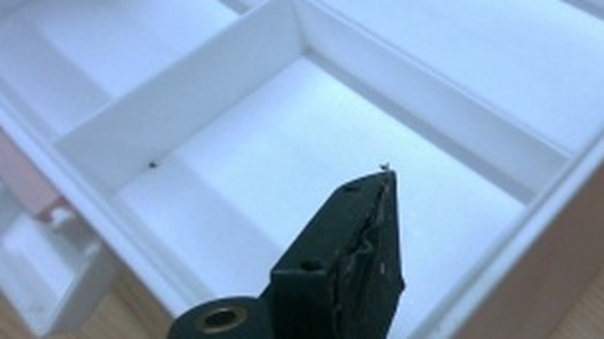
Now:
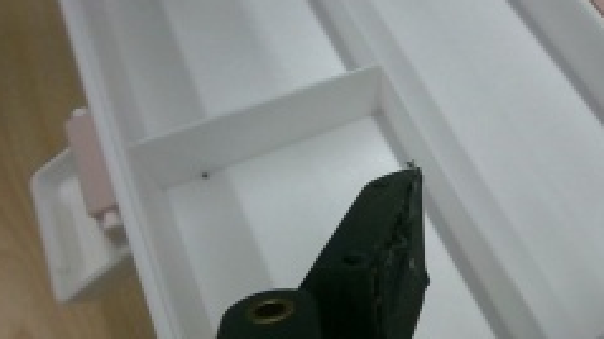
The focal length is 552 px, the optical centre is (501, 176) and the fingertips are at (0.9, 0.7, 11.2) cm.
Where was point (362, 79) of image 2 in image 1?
[274, 11]
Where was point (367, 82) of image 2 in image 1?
[282, 12]
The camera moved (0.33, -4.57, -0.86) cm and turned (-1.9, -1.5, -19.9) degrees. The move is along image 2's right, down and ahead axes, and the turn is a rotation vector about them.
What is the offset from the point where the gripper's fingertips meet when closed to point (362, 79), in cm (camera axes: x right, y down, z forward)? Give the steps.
Same point in image 1: (274, 11)
Lens distortion: small
Without the rotation = (274, 11) rotated by (1.9, 1.5, 19.9) degrees = (360, -73)
Disparity in y = -73 - 79 = -152 px
Pixels from centre = -73 - 176 = -249 px
Depth = (focal length * move down - pixels from centre * move ahead) / disparity = (552 * (-4.57) - (-249) * (-0.86)) / (-152) = (-2522.64 - 214.14) / (-152) = -2736.78 / (-152) = 18.0 cm
Right of the camera = (x - centre x) * depth / focal length = (362 - 501) * 18.0 / 552 = -4.5 cm
Down from the camera = (y - centre y) * depth / focal length = (79 - 176) * 18.0 / 552 = -3.2 cm
From the fingertips = (right, down, depth) - fingertips = (-4.5, -3.2, 18.0) - (0.9, 0.7, 11.2) = (-5.4, -3.9, 6.8) cm
Would the fingertips close on that exact spot? no
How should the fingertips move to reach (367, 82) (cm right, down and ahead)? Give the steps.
Same point in image 1: (282, 12)
Lens distortion: small
Without the rotation = (282, 12) rotated by (1.9, 1.5, 19.9) degrees = (368, -69)
Disparity in y = -69 - 82 = -151 px
Pixels from centre = -69 - 176 = -245 px
Depth = (focal length * move down - pixels from centre * move ahead) / disparity = (552 * (-4.57) - (-245) * (-0.86)) / (-151) = (-2522.64 - 210.7) / (-151) = -2733.34 / (-151) = 18.1 cm
Right of the camera = (x - centre x) * depth / focal length = (367 - 501) * 18.1 / 552 = -4.4 cm
Down from the camera = (y - centre y) * depth / focal length = (82 - 176) * 18.1 / 552 = -3.1 cm
From the fingertips = (right, down, depth) - fingertips = (-4.4, -3.1, 18.1) - (0.9, 0.7, 11.2) = (-5.3, -3.8, 6.9) cm
Would the fingertips close on that exact spot? no
